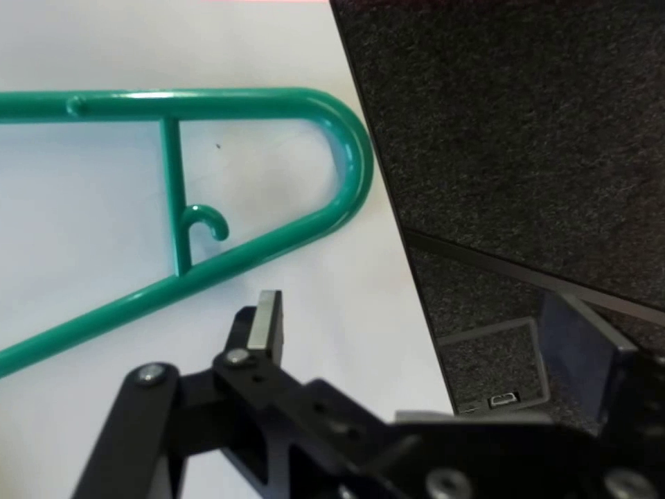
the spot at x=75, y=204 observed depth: 15 centimeters
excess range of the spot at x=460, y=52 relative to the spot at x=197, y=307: 67 centimeters
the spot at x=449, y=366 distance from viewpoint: 102 centimeters
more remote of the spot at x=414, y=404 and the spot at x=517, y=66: the spot at x=517, y=66
